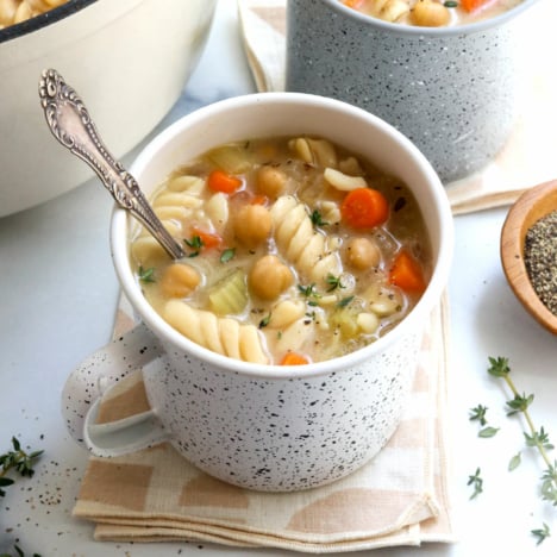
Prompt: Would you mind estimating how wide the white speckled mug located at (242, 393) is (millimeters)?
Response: Approx. 90mm.

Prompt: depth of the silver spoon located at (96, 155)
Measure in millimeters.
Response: Approx. 453mm.

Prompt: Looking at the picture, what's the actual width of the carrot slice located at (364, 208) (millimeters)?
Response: Approx. 14mm.

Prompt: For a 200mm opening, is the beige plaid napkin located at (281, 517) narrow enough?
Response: Yes.

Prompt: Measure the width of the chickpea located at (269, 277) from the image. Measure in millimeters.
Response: Approx. 11mm.

